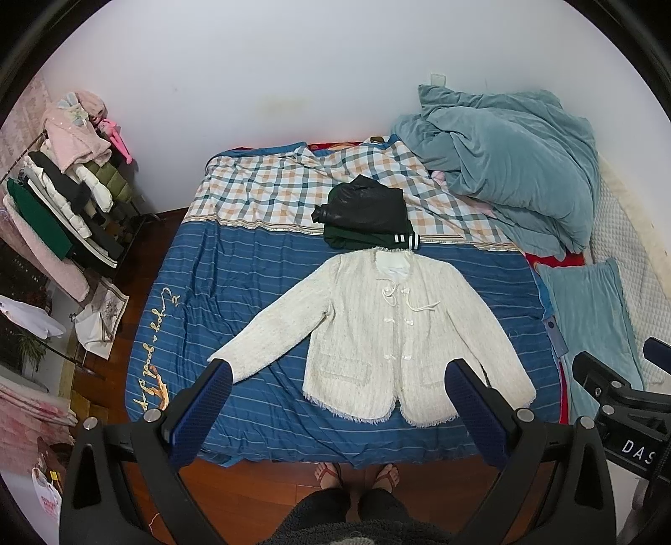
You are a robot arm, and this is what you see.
Q: Depth check: which is nearer the camera, the spot at pixel (284,294) or the spot at pixel (449,172)?
A: spot at pixel (284,294)
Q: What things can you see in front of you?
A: Bed, bedding, jacket, folded clothes, clothes rack, a person's feet
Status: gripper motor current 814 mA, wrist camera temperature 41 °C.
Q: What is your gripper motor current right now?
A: 814 mA
Q: Compared with the spot at pixel (542,289), is the spot at pixel (162,105) farther from the camera?
A: Yes
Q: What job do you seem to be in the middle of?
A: Folding and stacking clothes
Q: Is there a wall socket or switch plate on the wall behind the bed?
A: Yes, there is a small pale plate on the wall.
